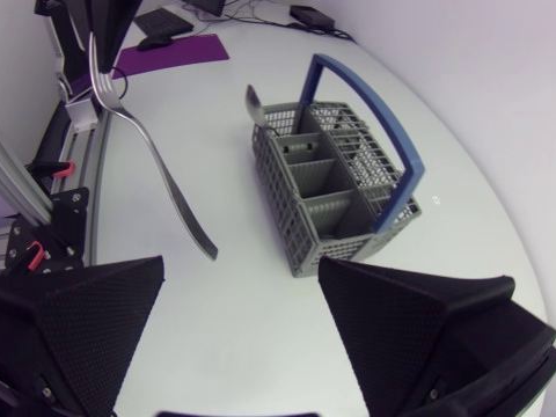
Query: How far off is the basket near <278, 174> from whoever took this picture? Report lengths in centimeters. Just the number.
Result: 32
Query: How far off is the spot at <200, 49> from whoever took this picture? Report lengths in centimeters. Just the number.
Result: 70
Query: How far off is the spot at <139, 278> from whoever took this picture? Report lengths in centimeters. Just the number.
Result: 8
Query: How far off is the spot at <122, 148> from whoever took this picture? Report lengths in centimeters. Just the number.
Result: 43
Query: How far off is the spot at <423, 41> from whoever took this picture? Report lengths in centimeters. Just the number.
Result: 62
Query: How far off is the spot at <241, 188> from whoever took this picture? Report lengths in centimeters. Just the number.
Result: 42
